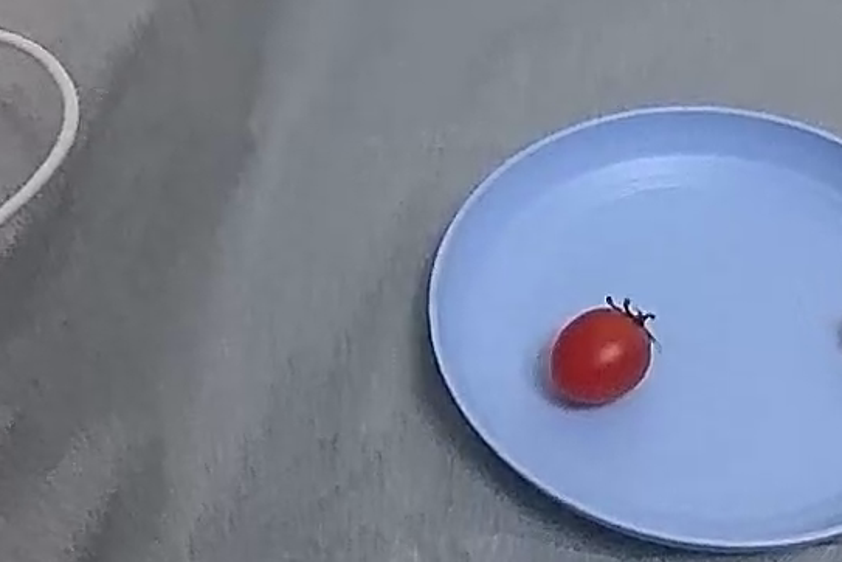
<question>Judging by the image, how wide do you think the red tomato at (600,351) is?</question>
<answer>approximately 1.3 in</answer>
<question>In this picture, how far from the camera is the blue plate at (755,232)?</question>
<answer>approximately 16.8 in</answer>
